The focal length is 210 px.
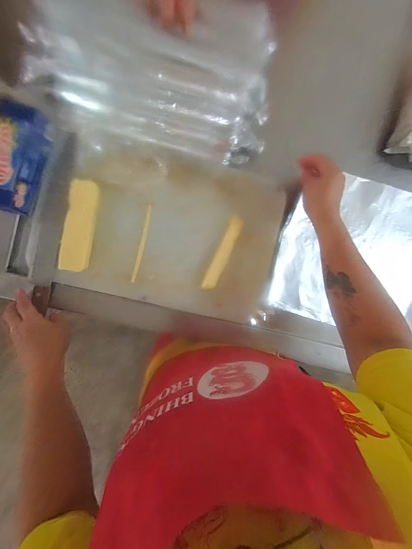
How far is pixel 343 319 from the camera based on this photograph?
329mm

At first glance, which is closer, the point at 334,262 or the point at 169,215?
the point at 334,262

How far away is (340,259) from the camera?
13.14 inches

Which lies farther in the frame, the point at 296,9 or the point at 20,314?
the point at 296,9

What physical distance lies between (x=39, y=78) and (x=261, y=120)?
1.227 ft

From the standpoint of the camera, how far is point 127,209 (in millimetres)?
389

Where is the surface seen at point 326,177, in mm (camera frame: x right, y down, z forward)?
(192, -155, 337)

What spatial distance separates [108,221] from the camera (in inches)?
15.17

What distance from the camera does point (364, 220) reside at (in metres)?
0.445

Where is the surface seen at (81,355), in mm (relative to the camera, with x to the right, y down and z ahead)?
(-215, 140, 365)

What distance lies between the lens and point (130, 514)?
0.162 metres

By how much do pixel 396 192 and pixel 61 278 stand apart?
2.306 feet

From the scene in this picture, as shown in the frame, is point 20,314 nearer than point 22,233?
Yes

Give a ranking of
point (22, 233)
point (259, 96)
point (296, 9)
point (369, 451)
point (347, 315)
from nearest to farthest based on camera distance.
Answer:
1. point (369, 451)
2. point (347, 315)
3. point (259, 96)
4. point (22, 233)
5. point (296, 9)

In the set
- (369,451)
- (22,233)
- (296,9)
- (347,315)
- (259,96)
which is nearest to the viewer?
(369,451)

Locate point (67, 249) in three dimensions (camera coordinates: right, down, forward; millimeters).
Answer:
(-242, -43, 369)

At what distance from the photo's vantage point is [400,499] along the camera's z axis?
14.2cm

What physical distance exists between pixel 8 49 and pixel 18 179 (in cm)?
30.8

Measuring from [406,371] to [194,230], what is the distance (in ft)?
1.250

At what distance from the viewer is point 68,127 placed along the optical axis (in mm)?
374

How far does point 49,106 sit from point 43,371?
1.429 feet

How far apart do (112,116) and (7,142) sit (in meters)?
0.173

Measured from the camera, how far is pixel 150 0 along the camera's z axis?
0.310 metres
